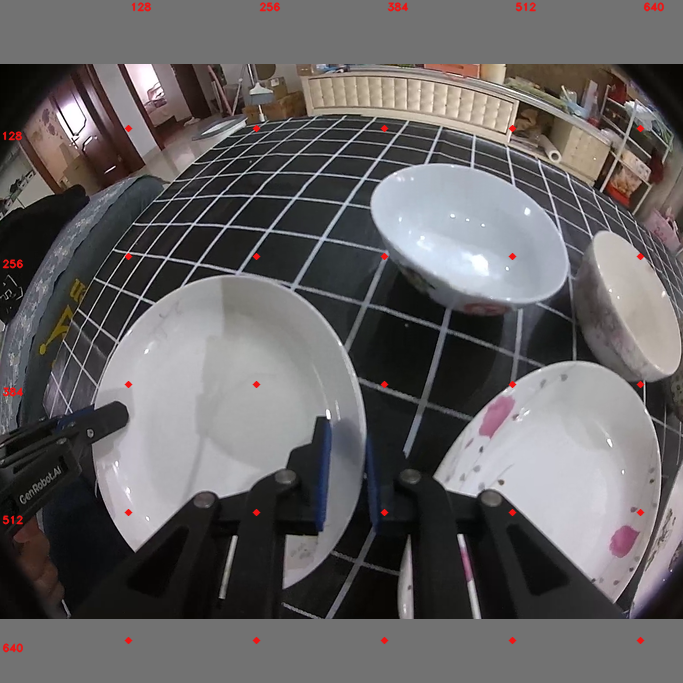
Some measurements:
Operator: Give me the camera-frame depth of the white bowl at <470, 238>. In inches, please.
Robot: Approximately 6.0 inches
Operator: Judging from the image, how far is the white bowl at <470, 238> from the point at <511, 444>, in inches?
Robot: Approximately 5.0 inches
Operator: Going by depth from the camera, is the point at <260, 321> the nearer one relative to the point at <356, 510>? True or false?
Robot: False
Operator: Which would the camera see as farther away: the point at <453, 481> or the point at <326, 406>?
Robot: The point at <326, 406>
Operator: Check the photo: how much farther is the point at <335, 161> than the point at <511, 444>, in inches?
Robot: Approximately 5.4 inches
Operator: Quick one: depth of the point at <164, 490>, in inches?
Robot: Approximately 4.6 inches
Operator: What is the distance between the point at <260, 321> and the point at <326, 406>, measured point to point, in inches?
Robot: Approximately 2.3 inches
